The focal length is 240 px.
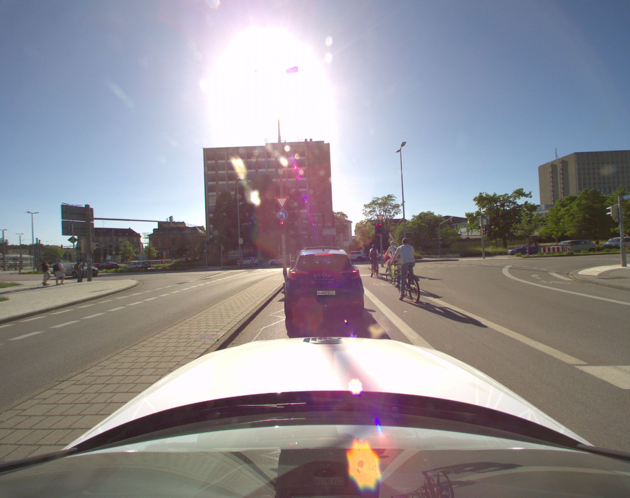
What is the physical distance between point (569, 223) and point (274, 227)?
205 feet

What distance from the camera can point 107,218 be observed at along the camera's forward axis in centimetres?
2066

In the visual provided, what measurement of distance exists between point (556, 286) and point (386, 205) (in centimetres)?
6086

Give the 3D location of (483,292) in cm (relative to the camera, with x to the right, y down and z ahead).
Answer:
(550, 147, 789)

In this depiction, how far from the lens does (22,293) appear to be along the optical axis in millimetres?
12883

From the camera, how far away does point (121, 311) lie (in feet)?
22.4

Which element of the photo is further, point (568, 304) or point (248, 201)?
point (248, 201)

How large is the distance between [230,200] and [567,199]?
91.2 m

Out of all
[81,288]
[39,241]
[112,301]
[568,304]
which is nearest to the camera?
[568,304]

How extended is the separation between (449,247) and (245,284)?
4924cm

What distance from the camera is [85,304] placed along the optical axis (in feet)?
28.0

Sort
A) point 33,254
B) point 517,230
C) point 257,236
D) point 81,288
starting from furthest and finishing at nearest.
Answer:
point 33,254
point 257,236
point 517,230
point 81,288

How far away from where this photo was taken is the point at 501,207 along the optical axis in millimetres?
45475

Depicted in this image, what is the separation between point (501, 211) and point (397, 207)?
84.1 feet

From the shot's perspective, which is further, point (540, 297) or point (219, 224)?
point (219, 224)

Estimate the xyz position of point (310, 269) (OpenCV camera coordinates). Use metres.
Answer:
(-0.18, 0.45, 5.01)

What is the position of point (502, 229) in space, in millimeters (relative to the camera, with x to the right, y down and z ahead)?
(32842, -3257, 42389)

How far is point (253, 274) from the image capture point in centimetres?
1702

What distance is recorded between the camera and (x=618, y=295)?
6919 mm

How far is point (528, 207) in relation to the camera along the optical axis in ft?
139

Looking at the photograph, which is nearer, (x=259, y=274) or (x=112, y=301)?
(x=112, y=301)

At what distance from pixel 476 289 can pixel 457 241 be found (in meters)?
46.7

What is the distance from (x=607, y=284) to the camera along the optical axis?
27.1 feet
